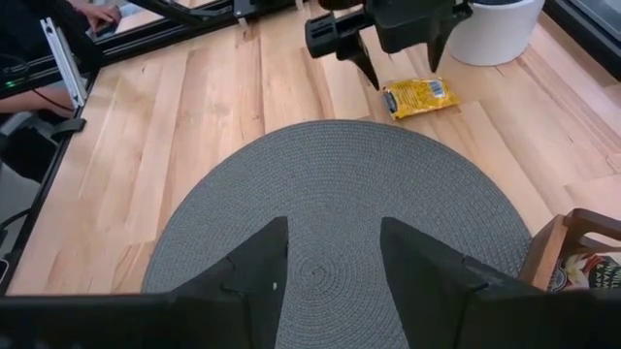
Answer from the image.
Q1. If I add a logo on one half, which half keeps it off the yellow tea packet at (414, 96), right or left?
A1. left

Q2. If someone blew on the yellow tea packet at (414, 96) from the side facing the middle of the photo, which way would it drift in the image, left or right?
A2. right

